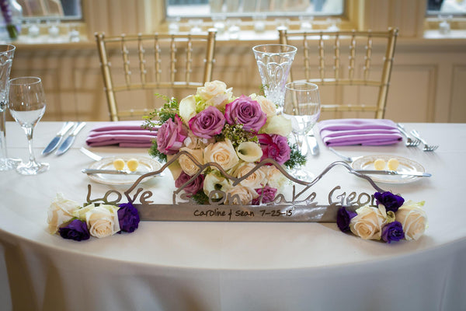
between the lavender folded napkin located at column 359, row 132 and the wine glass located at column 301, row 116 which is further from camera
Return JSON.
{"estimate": "lavender folded napkin"}
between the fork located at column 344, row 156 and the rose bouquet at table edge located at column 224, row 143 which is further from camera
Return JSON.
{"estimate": "fork"}
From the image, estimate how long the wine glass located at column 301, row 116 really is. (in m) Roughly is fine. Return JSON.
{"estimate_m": 0.2}
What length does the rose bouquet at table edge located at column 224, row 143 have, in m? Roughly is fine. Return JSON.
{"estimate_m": 0.3}
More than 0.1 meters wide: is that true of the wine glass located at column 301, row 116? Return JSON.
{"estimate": false}
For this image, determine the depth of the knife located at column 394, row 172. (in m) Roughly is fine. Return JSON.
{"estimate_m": 1.6}
